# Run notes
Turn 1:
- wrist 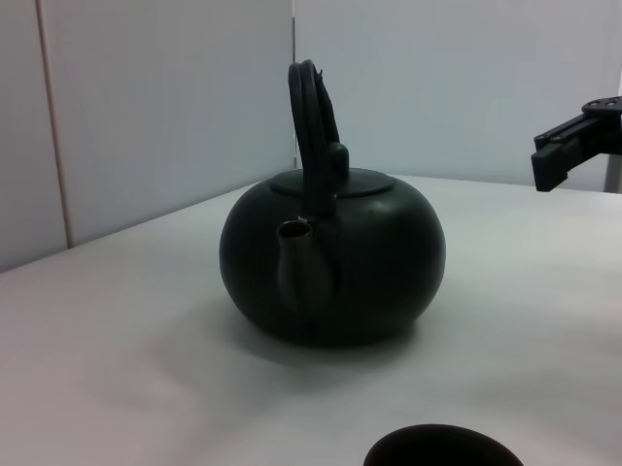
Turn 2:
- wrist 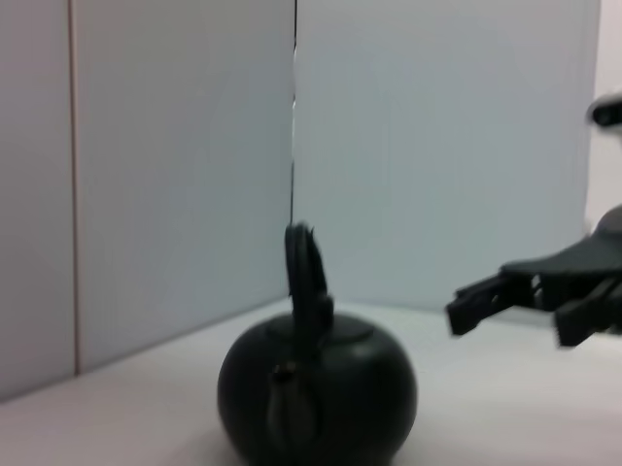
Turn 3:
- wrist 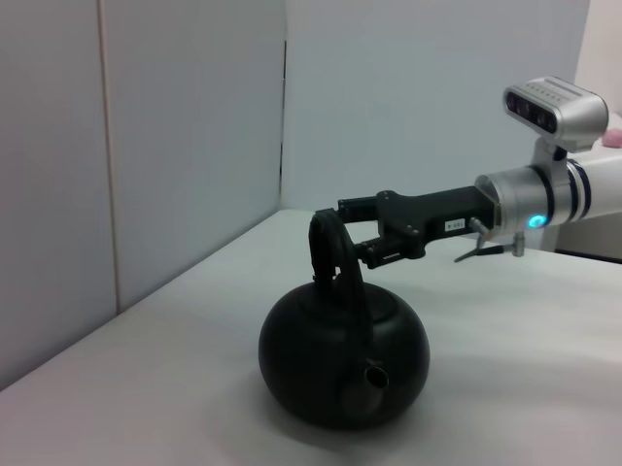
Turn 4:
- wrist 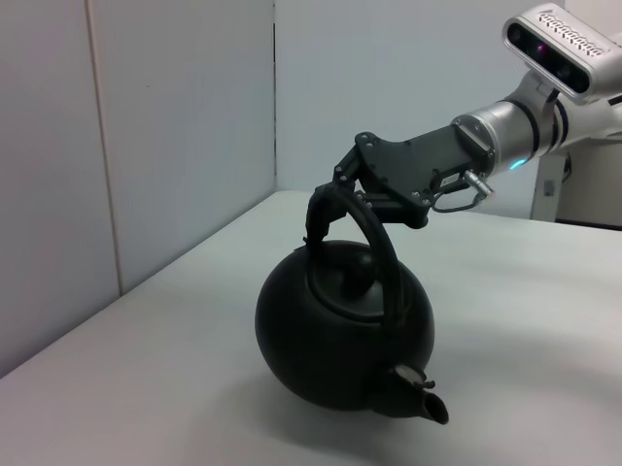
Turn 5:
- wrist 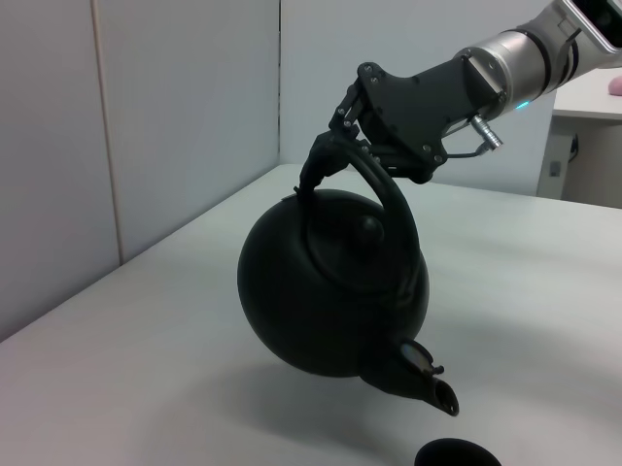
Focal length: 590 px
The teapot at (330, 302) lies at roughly 350 mm from the camera.
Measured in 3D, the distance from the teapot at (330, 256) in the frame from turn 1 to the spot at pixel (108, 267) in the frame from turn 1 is 243 mm.
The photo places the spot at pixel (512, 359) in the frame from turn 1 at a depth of 322 mm.
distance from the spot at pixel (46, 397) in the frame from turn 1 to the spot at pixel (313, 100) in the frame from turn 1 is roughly 201 mm
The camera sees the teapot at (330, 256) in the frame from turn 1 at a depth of 293 mm.
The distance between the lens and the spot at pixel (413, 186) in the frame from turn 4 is 409 mm.
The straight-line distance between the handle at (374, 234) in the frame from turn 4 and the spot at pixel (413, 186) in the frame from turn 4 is 68 mm.
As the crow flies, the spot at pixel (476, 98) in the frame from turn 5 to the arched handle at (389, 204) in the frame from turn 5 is 121 mm.
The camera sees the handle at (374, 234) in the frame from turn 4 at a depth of 360 mm.
